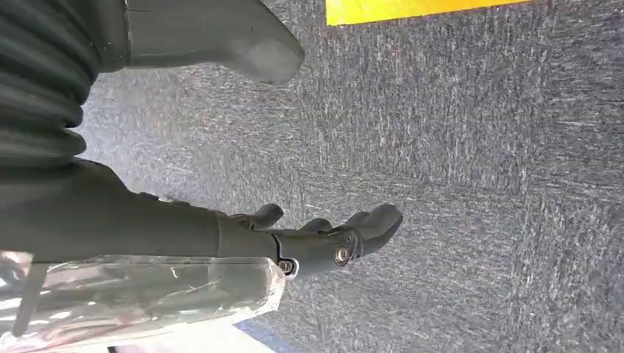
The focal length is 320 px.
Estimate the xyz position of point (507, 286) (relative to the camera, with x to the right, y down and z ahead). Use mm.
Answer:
(379, 210, 614)

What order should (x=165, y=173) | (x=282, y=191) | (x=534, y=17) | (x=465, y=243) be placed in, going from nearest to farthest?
(x=534, y=17) < (x=465, y=243) < (x=282, y=191) < (x=165, y=173)

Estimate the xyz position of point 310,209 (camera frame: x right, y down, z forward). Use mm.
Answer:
(-4, 84, 854)

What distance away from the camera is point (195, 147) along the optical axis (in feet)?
3.560

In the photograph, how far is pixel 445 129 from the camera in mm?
584

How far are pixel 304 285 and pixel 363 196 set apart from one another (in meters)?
0.397

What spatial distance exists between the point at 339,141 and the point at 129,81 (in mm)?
952

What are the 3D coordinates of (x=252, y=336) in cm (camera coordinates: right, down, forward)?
(-24.3, 63.4, 127.2)

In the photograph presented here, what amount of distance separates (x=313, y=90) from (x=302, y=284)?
0.587m

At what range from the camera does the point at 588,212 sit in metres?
0.501

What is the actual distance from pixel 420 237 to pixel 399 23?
0.430m

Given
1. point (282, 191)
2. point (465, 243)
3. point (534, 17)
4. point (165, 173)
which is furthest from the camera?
point (165, 173)

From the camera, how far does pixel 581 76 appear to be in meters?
0.451

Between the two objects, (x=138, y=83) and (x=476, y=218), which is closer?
(x=476, y=218)

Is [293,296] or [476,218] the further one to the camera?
[293,296]

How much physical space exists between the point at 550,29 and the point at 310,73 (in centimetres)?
43.6

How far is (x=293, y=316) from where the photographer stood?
3.489 ft

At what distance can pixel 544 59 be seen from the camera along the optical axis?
468 millimetres

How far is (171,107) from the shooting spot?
1091mm

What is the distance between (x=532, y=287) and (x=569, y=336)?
0.107 m

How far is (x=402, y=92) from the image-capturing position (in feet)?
1.992

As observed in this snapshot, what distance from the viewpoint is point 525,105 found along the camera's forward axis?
500 mm

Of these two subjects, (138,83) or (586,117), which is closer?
(586,117)
